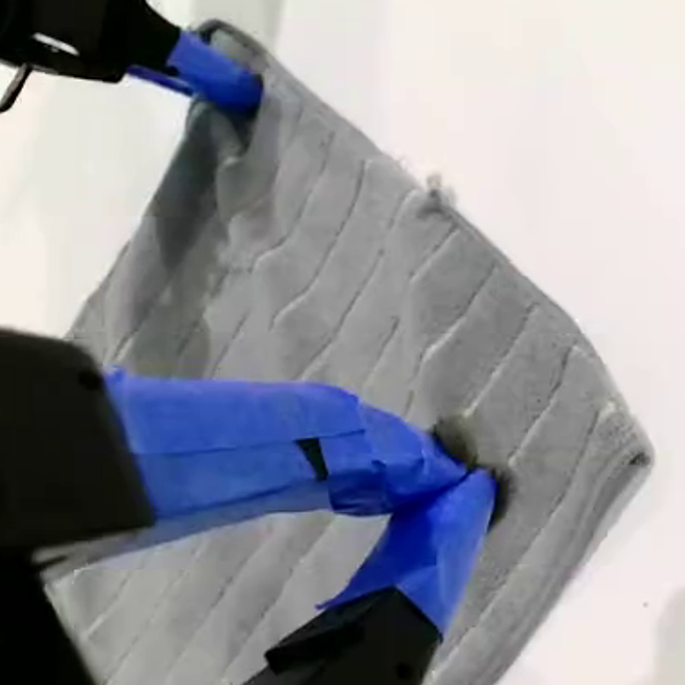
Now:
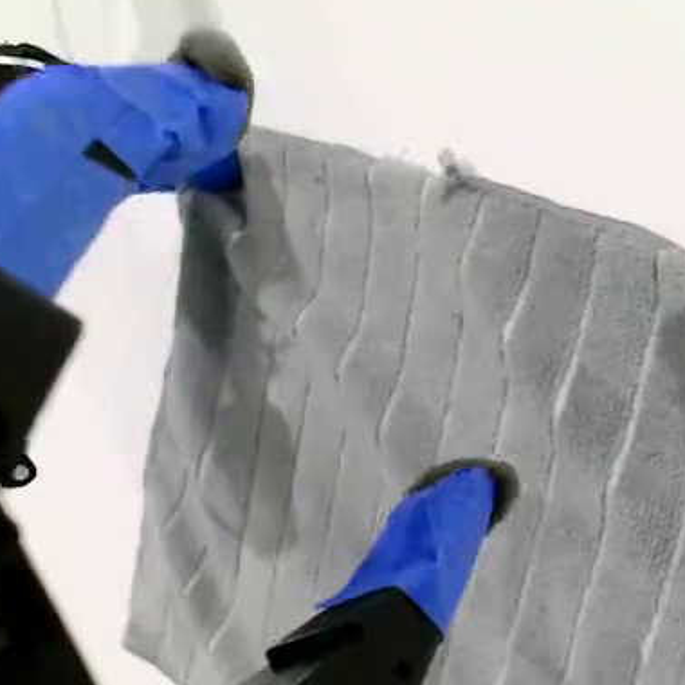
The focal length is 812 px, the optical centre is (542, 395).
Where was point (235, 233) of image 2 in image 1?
[231, 158]
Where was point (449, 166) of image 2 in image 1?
[434, 190]
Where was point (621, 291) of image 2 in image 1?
[533, 362]
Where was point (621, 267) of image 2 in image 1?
[540, 343]
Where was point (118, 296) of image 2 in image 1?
[107, 160]
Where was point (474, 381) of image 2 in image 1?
[386, 382]
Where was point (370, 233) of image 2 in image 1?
[348, 213]
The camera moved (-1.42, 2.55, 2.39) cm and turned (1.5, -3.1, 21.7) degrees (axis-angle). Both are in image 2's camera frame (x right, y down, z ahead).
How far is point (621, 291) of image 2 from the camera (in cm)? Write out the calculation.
Same point in image 1: (533, 362)
Lens distortion: small
Corrected for the turn = (533, 362) rotated by (-1.5, 3.1, -21.7) degrees = (568, 380)
Shift in y = 380 - 291 = 89 px
Pixels from centre = 380 - 395 = -15 px
Depth = (focal length × move down - pixels from centre × move ahead) / shift = (812 × 2.55 - (-15) × 2.39) / 89 = (2070.6 - (-35.85)) / 89 = 2106.45 / 89 = 23.7 cm
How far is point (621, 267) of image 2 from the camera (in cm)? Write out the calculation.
Same point in image 1: (540, 343)
Lens distortion: small
Corrected for the turn = (540, 343) rotated by (-1.5, 3.1, -21.7) degrees = (568, 360)
Shift in y = 360 - 267 = 93 px
Pixels from centre = 360 - 395 = -35 px
Depth = (focal length × move down - pixels from centre × move ahead) / shift = (812 × 2.55 - (-35) × 2.39) / 93 = (2070.6 - (-83.65)) / 93 = 2154.25 / 93 = 23.2 cm
